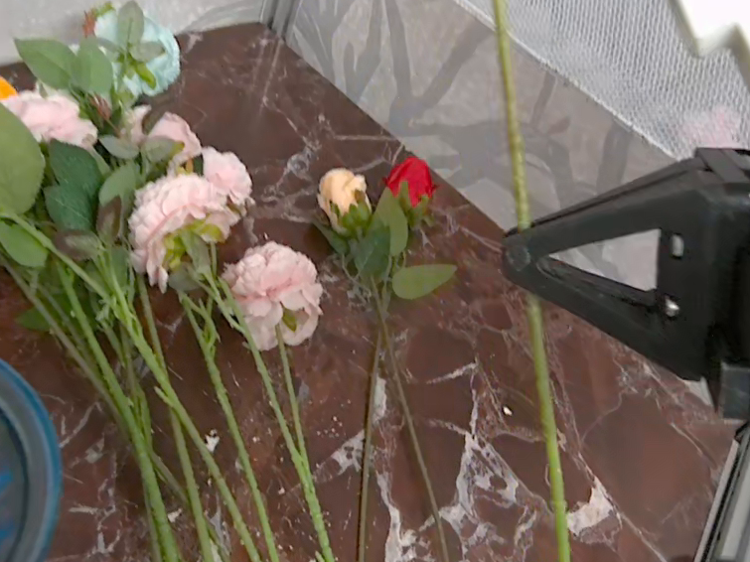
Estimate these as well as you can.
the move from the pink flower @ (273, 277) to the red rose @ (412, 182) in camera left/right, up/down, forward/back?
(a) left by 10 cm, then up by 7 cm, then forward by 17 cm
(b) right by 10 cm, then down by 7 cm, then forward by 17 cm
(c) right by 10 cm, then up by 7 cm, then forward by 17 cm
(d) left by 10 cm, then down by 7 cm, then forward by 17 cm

(c)

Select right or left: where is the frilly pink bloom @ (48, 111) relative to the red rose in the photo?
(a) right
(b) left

(b)

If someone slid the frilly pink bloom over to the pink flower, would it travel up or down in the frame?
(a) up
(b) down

(b)

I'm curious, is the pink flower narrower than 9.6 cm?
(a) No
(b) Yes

(b)

